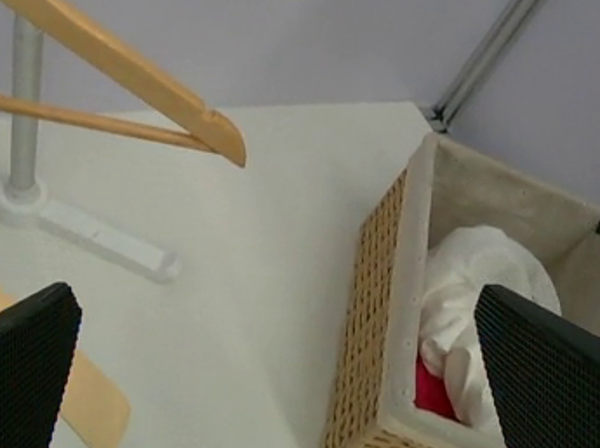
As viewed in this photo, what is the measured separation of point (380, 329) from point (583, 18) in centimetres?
56.8

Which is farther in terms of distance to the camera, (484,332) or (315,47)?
(315,47)

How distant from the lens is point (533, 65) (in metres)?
1.015

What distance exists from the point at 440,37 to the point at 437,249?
42.7 centimetres

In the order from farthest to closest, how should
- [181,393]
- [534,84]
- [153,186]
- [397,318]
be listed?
1. [534,84]
2. [153,186]
3. [181,393]
4. [397,318]

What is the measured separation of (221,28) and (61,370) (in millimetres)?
729

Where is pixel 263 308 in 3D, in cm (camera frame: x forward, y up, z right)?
(75.6, -9.4, -4.1)

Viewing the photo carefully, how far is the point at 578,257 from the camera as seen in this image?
812mm

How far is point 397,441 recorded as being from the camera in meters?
0.579

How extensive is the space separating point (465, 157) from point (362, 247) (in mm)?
166

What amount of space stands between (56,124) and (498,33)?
25.96 inches

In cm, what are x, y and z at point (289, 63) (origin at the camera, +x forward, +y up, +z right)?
(92.0, 21.9, -1.5)

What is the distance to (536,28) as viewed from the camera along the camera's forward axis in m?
1.001

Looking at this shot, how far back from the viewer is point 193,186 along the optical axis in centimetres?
82.7

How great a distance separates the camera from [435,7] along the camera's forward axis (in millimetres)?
949

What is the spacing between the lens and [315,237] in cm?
85.0

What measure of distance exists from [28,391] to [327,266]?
2.338ft

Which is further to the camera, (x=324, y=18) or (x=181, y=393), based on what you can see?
(x=324, y=18)

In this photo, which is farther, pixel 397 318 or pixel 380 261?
pixel 380 261

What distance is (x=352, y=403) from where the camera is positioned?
64.9 centimetres

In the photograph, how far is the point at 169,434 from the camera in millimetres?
631

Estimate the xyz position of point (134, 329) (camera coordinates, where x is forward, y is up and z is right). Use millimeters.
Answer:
(683, -106, -167)

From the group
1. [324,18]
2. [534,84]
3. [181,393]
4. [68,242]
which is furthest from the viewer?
[534,84]
